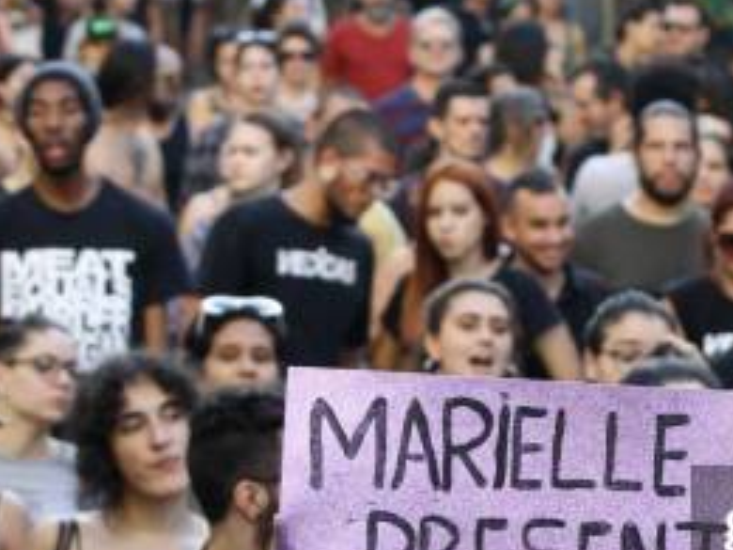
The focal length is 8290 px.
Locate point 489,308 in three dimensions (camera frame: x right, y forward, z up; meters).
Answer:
(0.31, 20.73, -0.08)

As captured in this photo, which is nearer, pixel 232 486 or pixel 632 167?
pixel 232 486

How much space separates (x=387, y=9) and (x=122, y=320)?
726 inches

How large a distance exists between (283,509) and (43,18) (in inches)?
1508

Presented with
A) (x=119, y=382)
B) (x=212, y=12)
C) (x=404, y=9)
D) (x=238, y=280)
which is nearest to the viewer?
(x=119, y=382)

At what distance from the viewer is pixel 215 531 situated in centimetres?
1560

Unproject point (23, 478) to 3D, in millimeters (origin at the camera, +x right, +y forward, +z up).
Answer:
(-838, 20299, -497)

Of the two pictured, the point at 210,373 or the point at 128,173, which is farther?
the point at 128,173

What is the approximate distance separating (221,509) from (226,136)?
1368 centimetres

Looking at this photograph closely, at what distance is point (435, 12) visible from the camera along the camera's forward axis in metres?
36.1

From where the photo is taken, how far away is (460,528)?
38.3 feet

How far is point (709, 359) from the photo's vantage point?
22719mm

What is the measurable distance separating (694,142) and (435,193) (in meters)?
3.12

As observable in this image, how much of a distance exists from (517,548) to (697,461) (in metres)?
0.28

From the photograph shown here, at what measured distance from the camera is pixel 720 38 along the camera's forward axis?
2027 inches

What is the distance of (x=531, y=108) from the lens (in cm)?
3016

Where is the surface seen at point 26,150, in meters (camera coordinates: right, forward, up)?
(-1.11, 27.17, 0.41)

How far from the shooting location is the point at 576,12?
6175 centimetres

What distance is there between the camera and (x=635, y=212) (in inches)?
1070

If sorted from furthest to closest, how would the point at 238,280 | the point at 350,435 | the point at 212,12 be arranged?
the point at 212,12 > the point at 238,280 > the point at 350,435

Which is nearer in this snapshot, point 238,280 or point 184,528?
point 184,528

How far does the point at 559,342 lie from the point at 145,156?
6.32m

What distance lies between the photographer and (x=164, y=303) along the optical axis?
79.0 ft
